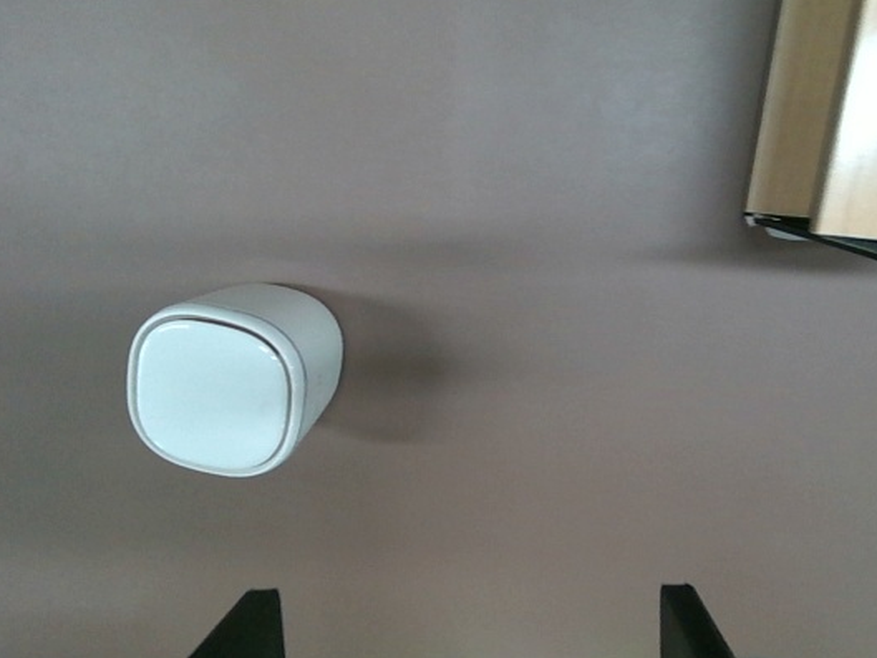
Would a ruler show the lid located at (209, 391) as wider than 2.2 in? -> yes
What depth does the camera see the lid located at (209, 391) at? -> 468 mm
